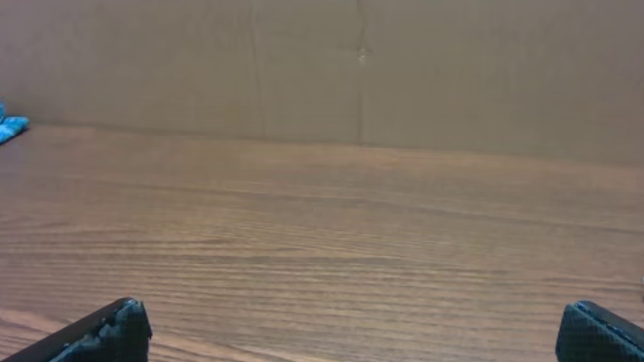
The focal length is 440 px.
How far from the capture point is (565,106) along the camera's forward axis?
1.787 ft

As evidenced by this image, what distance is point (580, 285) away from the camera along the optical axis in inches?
14.30

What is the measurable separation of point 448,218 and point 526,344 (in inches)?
6.65

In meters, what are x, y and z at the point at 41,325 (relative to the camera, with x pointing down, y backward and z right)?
(0.111, -0.359, -0.215)

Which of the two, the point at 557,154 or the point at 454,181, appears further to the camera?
the point at 557,154

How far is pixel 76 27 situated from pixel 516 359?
0.712 meters

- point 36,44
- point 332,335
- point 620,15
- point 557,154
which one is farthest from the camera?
point 36,44

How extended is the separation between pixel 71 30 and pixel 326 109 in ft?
1.318

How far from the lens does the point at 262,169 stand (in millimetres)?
584

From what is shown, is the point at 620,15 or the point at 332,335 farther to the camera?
the point at 620,15

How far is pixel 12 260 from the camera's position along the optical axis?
0.436 metres

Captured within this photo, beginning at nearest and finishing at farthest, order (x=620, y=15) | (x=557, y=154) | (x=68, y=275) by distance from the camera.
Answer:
(x=68, y=275)
(x=620, y=15)
(x=557, y=154)

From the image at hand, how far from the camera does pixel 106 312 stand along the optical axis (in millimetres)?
86

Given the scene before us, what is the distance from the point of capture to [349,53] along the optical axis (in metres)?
0.583

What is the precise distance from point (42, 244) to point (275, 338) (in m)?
0.278

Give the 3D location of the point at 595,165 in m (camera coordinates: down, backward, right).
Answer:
(-0.020, -0.555, 0.361)

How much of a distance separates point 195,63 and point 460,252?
45.8 centimetres

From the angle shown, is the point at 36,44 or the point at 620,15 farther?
the point at 36,44

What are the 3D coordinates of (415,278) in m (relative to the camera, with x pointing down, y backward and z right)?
(0.084, -0.383, 0.082)

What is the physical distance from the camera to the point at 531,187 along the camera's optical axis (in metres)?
0.512

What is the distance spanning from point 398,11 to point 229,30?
0.233 meters

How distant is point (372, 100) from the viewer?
0.606 meters

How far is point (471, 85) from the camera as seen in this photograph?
22.12 inches
